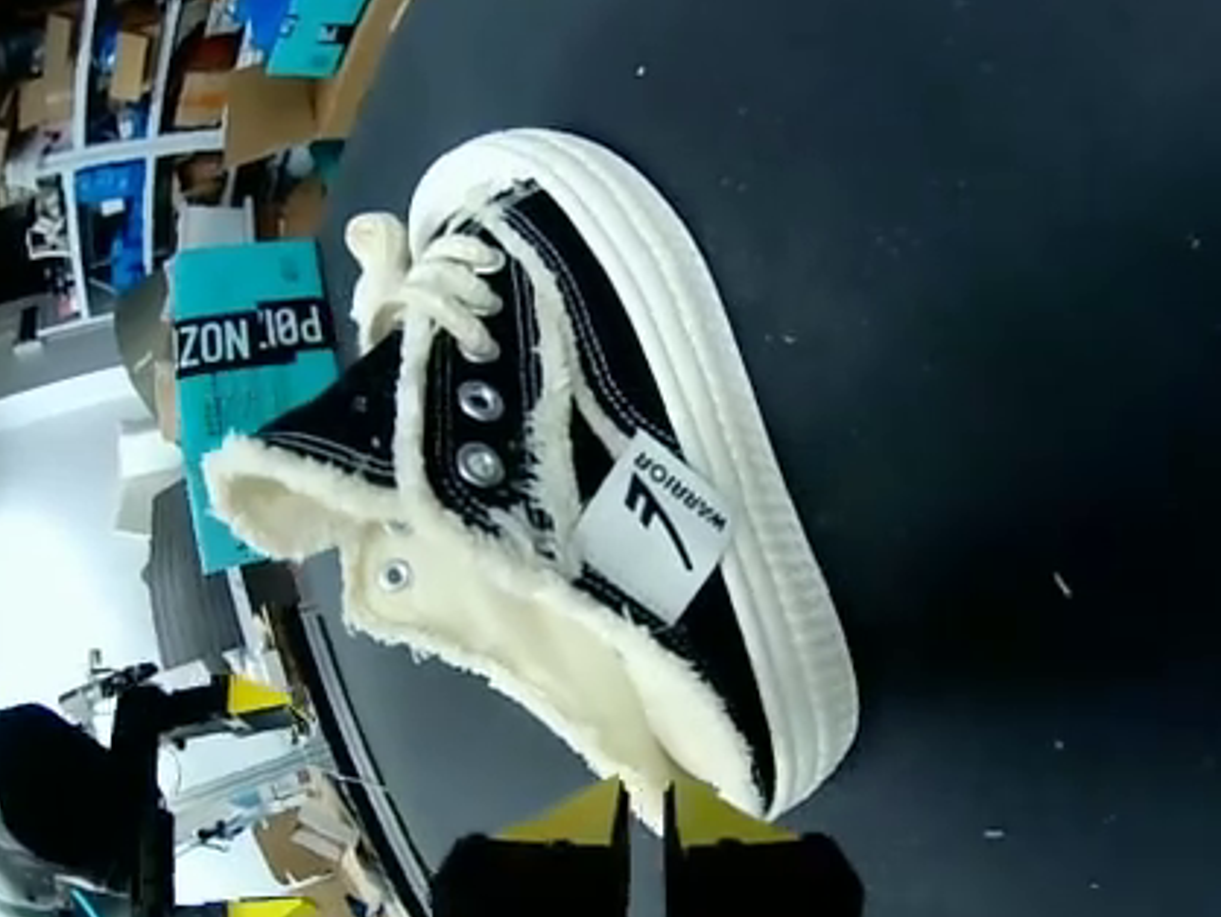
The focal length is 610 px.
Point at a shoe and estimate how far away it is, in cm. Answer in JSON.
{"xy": [565, 500], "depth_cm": 14.1}
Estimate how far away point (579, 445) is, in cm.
15.0
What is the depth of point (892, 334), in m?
0.139
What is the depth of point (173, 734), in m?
0.221
